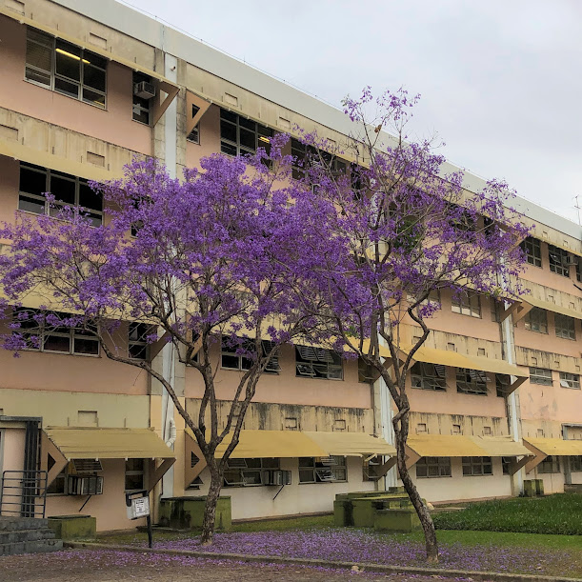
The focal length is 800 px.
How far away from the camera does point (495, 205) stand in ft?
53.6

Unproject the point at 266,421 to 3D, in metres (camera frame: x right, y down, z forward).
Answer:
(-0.75, 3.95, 24.27)

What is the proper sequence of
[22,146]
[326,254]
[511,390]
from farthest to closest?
1. [511,390]
2. [22,146]
3. [326,254]

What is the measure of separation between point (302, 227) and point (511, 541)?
7.76 meters

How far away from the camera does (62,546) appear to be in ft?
52.2

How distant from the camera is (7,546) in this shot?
593 inches

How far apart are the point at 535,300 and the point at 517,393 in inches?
172

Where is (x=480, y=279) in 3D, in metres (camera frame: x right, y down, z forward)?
(3.82, -0.23, 16.16)

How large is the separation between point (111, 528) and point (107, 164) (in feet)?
30.8

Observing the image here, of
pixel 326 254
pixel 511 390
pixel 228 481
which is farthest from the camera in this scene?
pixel 511 390

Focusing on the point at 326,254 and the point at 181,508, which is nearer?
the point at 326,254

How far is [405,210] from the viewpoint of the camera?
17.3m

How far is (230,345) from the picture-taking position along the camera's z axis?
20.8 m

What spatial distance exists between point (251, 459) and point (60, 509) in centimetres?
681

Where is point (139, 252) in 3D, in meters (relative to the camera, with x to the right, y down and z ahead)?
(-3.14, -0.79, 16.62)

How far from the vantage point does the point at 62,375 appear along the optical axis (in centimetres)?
1966

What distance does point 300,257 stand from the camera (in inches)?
629

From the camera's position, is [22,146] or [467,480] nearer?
[22,146]

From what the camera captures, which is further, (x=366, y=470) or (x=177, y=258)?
(x=366, y=470)

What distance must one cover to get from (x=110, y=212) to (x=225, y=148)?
23.7 feet

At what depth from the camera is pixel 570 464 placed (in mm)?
39562

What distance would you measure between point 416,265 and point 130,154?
917cm

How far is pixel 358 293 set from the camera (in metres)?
15.8
